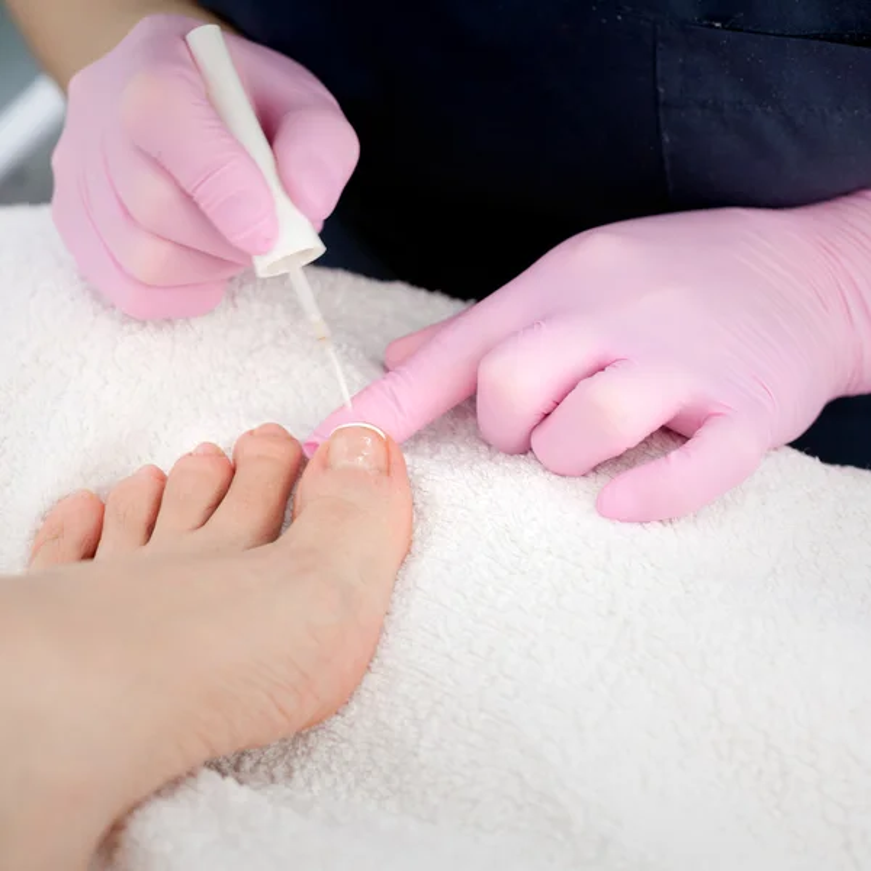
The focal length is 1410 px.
depth from camera for the white bottle cap at (257, 147)
1) 20 centimetres
2) 33 centimetres
2
In the real world, how long is the white bottle cap at (257, 147)?
1) 3 centimetres
2) 2 centimetres
3) 6 centimetres
4) 11 centimetres
3
From the camera, how far is the pink latex glove at (185, 170)?
1) 10 centimetres
2) 18 centimetres
3) 60 centimetres
4) 33 centimetres
4
What's the spatial distance between the pink latex glove at (185, 170) and the white bottle cap at (257, 147)? No need to be exact.
2 centimetres
